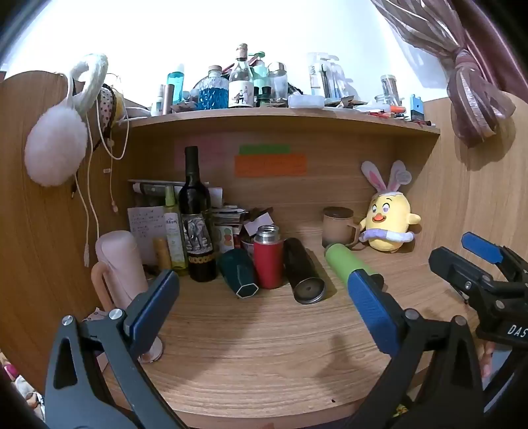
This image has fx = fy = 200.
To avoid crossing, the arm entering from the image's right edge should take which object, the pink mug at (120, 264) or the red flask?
the red flask
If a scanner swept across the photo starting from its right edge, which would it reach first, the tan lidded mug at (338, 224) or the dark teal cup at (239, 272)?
the tan lidded mug
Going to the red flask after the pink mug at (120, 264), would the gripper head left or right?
right
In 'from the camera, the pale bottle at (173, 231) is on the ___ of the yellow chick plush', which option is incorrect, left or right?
right
